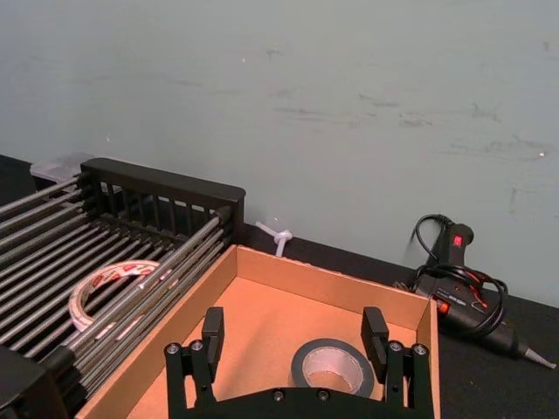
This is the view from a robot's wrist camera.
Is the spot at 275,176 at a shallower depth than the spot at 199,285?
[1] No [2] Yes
1
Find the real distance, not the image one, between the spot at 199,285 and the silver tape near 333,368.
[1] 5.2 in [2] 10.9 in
1
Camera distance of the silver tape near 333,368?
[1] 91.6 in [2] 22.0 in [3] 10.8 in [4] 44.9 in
3
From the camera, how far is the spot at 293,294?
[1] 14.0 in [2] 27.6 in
1
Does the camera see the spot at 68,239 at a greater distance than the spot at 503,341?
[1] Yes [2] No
1
